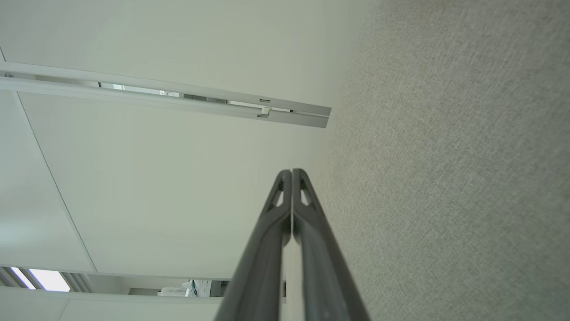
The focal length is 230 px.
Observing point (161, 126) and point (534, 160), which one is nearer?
point (534, 160)

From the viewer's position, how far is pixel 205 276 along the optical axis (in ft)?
4.23

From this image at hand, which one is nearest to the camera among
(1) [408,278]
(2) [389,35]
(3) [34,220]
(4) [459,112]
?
(4) [459,112]

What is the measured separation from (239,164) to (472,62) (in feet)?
2.62

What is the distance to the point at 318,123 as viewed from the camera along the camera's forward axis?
818 millimetres

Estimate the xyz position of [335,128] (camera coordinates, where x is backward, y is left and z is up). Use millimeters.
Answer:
(-405, -88, 56)

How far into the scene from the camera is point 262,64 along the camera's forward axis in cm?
69.6

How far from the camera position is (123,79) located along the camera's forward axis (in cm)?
69.6

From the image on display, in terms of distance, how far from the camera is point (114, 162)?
85.2 cm

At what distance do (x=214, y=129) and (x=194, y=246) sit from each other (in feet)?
2.18

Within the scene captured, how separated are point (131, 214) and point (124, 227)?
0.10m

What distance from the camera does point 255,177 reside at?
93.5 centimetres

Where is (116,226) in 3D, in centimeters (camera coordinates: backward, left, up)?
(-103.7, 75.6, -29.7)

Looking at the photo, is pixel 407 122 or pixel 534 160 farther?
pixel 407 122

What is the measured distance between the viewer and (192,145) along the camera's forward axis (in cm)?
83.4

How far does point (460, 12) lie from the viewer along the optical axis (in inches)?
6.70

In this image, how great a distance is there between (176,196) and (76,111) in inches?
17.56
